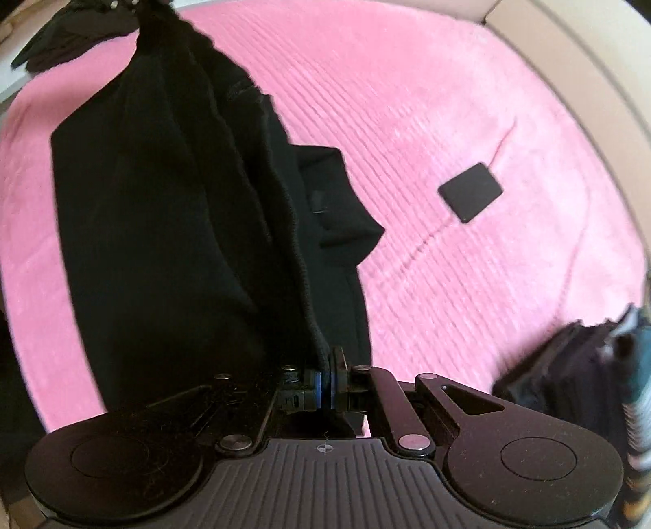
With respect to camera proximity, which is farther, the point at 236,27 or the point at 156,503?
the point at 236,27

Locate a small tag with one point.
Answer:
[320,201]

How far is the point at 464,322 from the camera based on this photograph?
0.30 metres

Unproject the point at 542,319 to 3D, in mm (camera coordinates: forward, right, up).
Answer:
(344, 322, -55)

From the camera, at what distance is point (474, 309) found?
0.31 meters

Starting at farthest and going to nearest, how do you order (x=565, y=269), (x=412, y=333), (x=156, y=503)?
(x=565, y=269)
(x=412, y=333)
(x=156, y=503)

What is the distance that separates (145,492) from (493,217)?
443 mm

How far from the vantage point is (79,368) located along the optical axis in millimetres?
177

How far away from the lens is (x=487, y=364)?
29.7 cm

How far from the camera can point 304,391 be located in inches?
3.85

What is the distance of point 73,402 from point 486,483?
272 millimetres

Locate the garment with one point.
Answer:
[162,212]

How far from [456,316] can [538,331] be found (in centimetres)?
16.8

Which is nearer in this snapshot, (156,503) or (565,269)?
(156,503)

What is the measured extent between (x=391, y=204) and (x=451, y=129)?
0.21 metres

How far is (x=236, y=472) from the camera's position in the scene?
0.05 metres

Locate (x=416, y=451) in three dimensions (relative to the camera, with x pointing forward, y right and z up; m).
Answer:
(0.054, 0.021, -0.036)

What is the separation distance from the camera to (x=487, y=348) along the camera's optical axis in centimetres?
30.1

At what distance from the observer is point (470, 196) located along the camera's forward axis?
1.176ft
